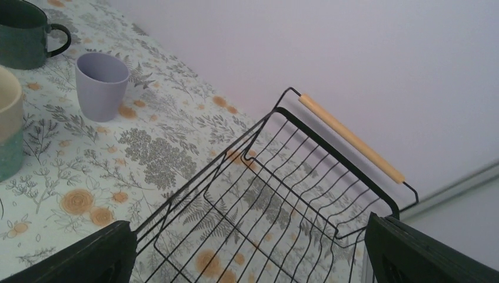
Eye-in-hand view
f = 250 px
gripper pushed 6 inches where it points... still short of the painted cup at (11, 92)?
yes
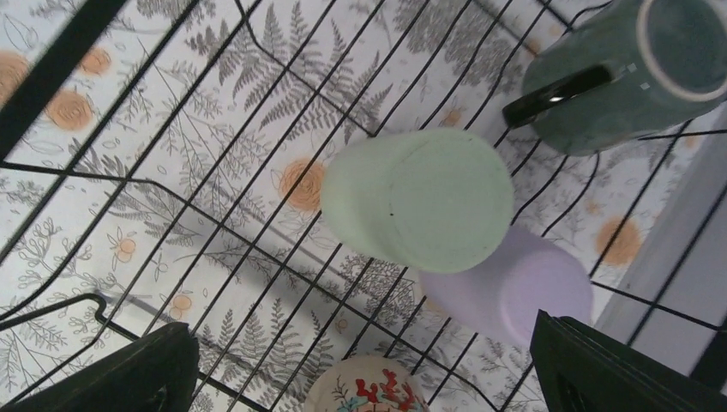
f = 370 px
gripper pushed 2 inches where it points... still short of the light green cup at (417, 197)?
yes
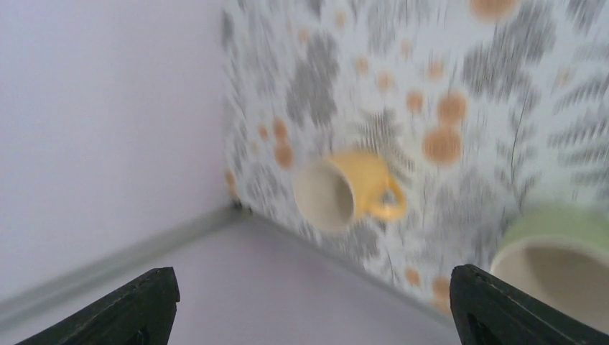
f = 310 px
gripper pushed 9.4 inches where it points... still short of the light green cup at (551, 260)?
no
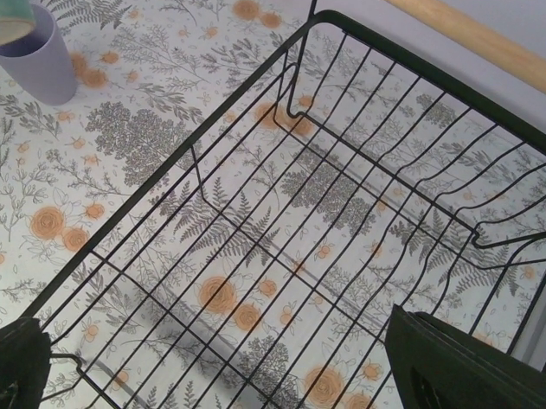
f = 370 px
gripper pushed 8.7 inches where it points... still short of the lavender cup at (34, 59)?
yes
